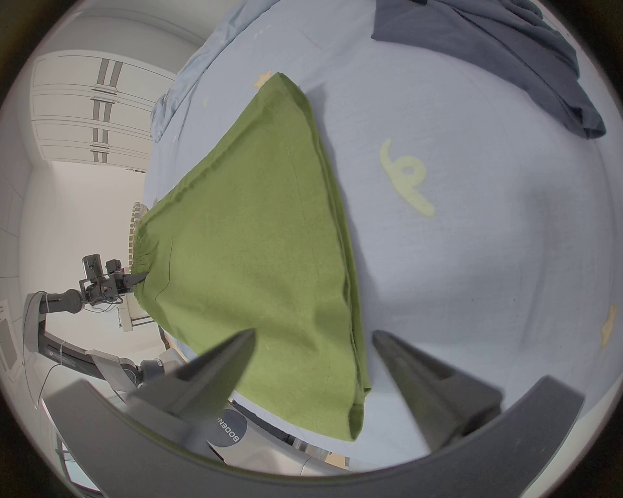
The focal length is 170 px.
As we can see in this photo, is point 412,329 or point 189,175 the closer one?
point 412,329

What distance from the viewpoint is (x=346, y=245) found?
0.329 feet

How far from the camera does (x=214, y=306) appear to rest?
0.603 ft

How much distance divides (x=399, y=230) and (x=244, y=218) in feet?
0.438

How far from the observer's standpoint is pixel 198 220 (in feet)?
0.676

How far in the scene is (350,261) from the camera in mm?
99

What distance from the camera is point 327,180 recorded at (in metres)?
0.105

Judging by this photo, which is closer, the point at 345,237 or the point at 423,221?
the point at 423,221

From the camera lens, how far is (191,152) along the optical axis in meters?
0.261

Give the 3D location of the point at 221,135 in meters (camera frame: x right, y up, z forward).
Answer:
(-0.129, 0.164, 0.195)

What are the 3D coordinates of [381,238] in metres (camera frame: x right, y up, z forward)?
(0.040, 0.006, 0.092)

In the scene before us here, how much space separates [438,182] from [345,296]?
8.4 centimetres

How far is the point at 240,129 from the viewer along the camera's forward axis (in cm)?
14.2

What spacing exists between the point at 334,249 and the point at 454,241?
0.068 meters

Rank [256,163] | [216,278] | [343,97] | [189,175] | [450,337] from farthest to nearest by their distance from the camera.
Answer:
[189,175] > [216,278] > [256,163] > [343,97] > [450,337]

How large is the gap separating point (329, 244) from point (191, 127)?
44.6 cm

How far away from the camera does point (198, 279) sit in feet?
0.694

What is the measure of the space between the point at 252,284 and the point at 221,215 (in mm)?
91

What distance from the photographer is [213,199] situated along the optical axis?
0.183m

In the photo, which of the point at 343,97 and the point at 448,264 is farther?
the point at 343,97

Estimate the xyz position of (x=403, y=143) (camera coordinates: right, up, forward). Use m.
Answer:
(0.055, 0.063, 0.082)

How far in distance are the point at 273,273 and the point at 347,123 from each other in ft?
0.419

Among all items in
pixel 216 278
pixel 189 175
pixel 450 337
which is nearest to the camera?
pixel 450 337
